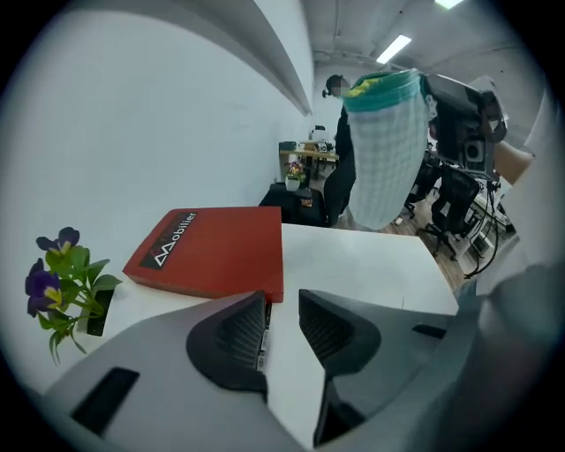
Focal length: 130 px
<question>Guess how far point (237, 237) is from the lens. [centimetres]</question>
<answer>19.3 centimetres</answer>
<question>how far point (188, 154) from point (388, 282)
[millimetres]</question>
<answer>587 millimetres</answer>
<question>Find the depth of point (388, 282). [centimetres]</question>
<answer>17.3 centimetres</answer>
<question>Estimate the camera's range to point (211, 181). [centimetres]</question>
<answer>47.4 centimetres</answer>
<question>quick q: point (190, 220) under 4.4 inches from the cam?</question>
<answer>nope</answer>
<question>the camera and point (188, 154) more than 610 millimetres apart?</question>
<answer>nope</answer>
